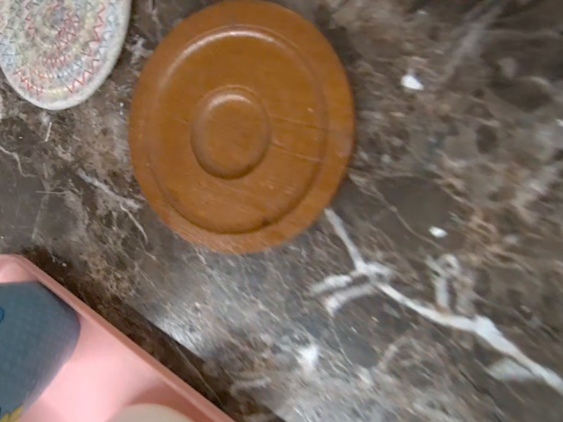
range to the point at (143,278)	235 mm
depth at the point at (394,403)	210 mm
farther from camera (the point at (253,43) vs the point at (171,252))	the point at (171,252)
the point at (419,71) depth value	192 mm
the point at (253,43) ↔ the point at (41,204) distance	162 mm
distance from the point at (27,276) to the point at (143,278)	86 mm
